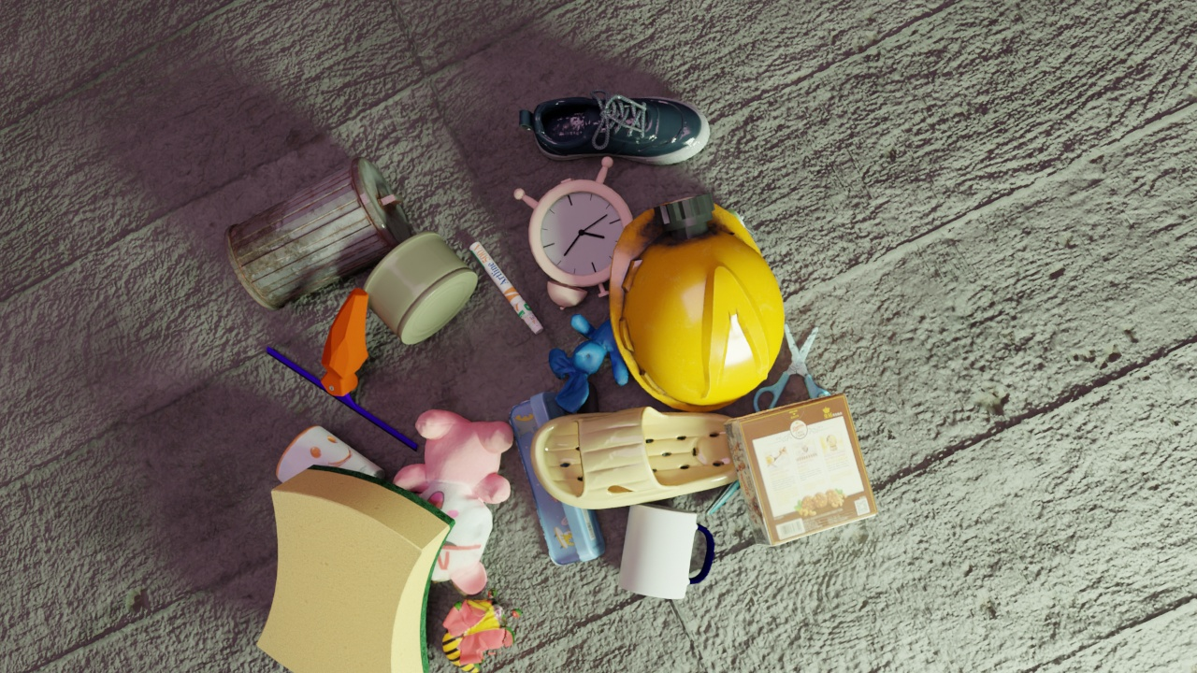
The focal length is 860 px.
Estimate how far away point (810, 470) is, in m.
0.962
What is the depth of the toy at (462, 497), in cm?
104.6
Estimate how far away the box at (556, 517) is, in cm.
104.5
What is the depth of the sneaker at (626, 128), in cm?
108.2
